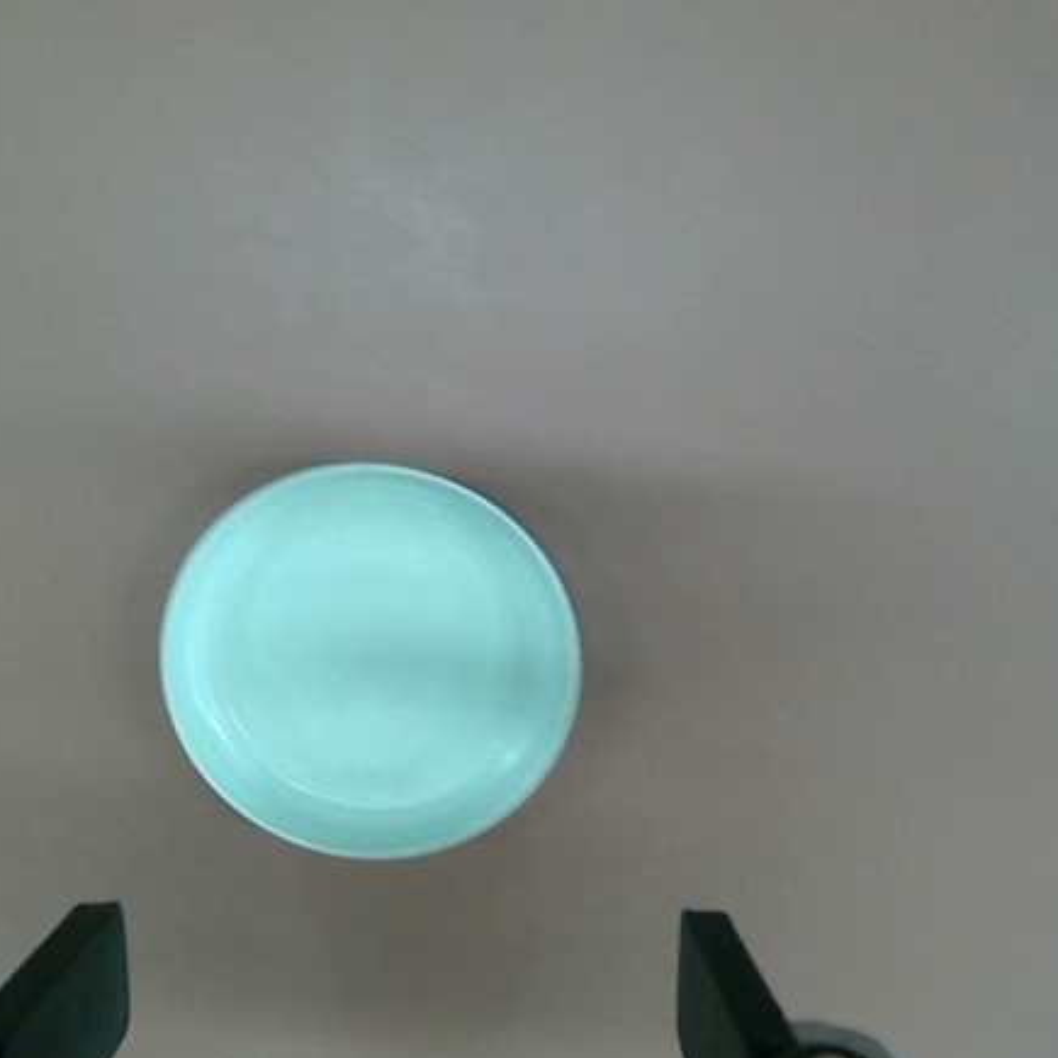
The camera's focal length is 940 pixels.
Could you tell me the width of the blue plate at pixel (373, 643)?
198 mm.
